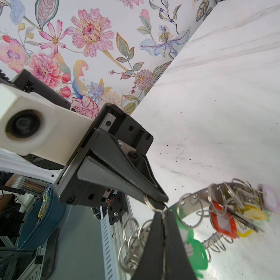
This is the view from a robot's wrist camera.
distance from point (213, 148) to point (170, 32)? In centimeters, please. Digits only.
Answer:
55.6
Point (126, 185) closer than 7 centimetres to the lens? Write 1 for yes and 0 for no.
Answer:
0
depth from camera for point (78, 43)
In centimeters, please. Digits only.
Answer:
59.9
